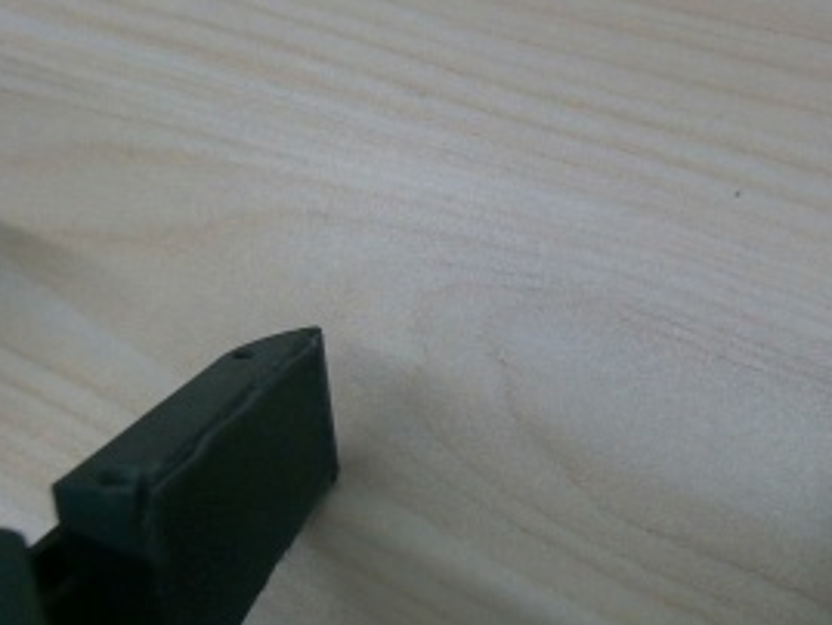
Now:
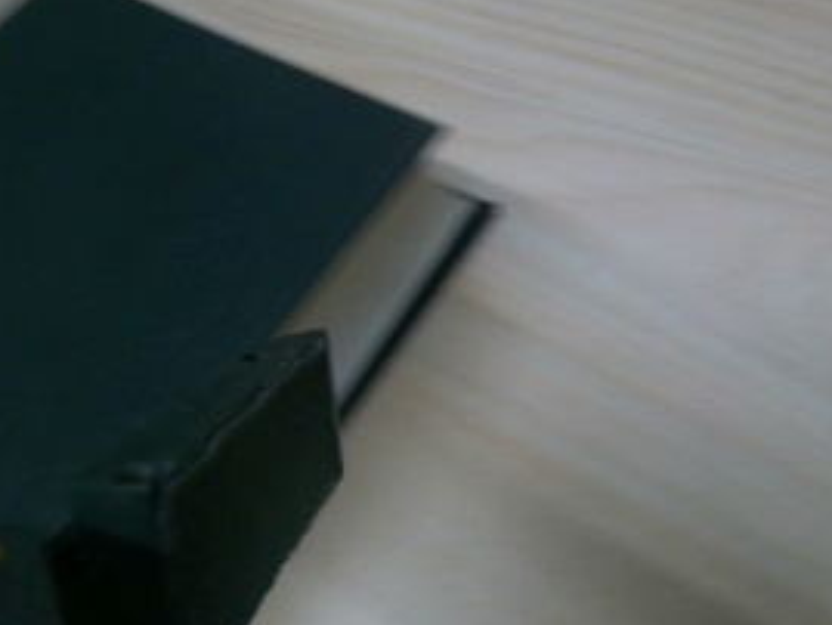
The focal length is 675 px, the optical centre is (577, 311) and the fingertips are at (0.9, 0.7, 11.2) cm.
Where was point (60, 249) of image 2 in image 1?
out of view
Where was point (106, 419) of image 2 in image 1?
out of view
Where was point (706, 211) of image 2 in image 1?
[291, 247]
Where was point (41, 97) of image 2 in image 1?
out of view
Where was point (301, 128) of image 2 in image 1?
out of view
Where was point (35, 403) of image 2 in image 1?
out of view
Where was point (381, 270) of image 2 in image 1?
out of view
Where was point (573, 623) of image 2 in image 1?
out of view
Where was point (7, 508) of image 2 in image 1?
out of view
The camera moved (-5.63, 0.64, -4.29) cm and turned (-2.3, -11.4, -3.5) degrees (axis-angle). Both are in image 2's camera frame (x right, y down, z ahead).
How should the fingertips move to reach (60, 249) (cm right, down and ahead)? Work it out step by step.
Match in image 1: out of view, so can't triangulate
Estimated depth ≈ 14.4 cm
Right of the camera ≈ -11.2 cm
Down from the camera ≈ -1.3 cm
From the fingertips = (right, down, depth) - fingertips = (-11.2, -1.3, 14.4) - (0.9, 0.7, 11.2) = (-12.1, -2.0, 3.2) cm
If I closed now, would that point be between the fingertips? no
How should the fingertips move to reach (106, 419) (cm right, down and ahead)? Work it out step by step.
Match in image 1: out of view, so can't triangulate
Estimated depth ≈ 11.6 cm
Right of the camera = (x - centre x) × depth / focal length = (106 - 577) × 11.6 / 675 = -8.1 cm
Down from the camera = (y - centre y) × depth / focal length = (419 - 311) × 11.6 / 675 = 1.9 cm
From the fingertips = (right, down, depth) - fingertips = (-8.1, 1.9, 11.6) - (0.9, 0.7, 11.2) = (-9.0, 1.2, 0.4) cm
If I closed now, would that point be between the fingertips? no
